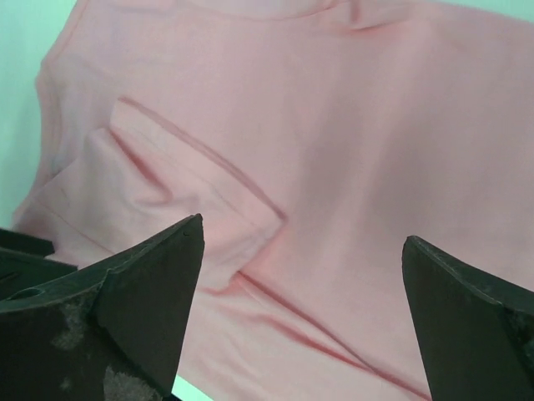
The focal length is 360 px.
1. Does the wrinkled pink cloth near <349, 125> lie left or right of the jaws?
Right
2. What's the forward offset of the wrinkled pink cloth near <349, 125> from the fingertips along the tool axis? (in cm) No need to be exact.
11cm
